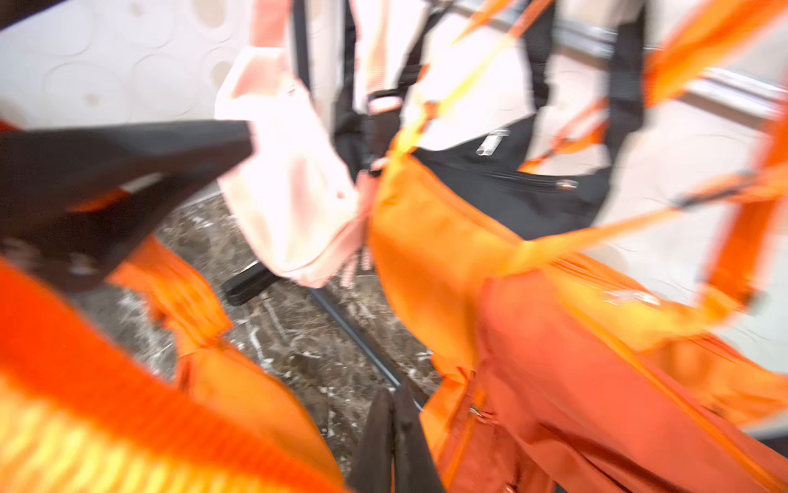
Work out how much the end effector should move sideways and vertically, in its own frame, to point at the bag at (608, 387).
right 6.7 inches / down 4.1 inches
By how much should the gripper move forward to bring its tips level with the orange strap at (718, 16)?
~5.3 inches
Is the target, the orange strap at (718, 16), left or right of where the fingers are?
right
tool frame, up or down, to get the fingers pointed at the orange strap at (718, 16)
up
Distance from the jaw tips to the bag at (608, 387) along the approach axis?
~3.4 inches
